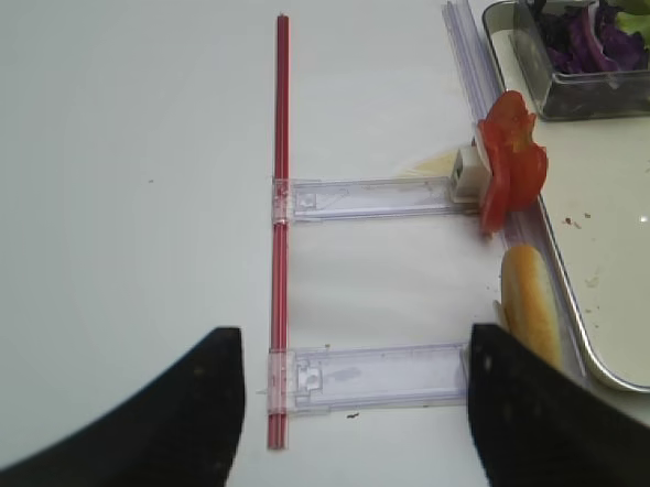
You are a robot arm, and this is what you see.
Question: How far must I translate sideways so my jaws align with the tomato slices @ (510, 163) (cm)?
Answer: Right 10.7 cm

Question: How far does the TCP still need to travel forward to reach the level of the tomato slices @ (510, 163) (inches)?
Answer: 10.0 in

